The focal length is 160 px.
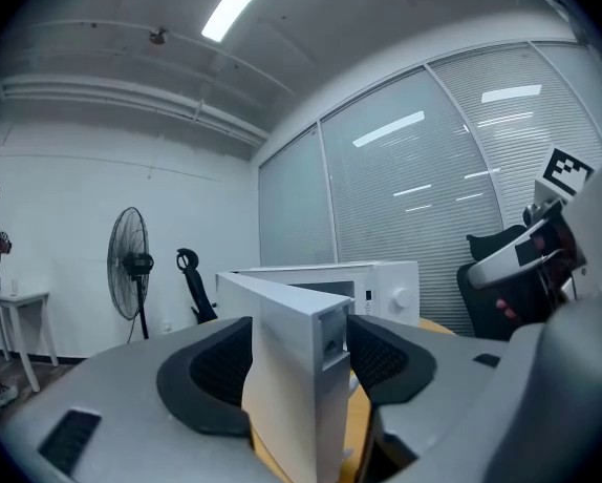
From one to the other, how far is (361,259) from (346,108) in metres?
1.350

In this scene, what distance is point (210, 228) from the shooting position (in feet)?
5.756

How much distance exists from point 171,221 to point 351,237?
184.9 cm

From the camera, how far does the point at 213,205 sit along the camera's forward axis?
5.975ft

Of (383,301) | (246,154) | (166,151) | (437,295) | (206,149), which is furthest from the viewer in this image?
(246,154)

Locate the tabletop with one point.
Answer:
[358,425]

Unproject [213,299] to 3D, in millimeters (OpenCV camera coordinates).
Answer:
(-997, 668, 1619)

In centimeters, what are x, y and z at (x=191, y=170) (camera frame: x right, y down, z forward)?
(-139.1, -89.5, 167.4)

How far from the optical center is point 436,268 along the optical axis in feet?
2.418

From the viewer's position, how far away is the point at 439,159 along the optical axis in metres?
0.711

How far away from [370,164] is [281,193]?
0.999 m

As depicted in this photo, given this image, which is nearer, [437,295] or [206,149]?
[437,295]

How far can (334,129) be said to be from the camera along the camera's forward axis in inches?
49.63

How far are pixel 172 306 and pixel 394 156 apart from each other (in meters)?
2.395

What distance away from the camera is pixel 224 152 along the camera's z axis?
2031mm

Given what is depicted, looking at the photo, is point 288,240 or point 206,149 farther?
point 206,149

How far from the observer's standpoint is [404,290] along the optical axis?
27.8 cm

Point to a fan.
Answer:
(129, 261)

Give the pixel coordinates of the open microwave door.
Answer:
[295,413]

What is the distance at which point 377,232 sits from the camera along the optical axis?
100.7 centimetres
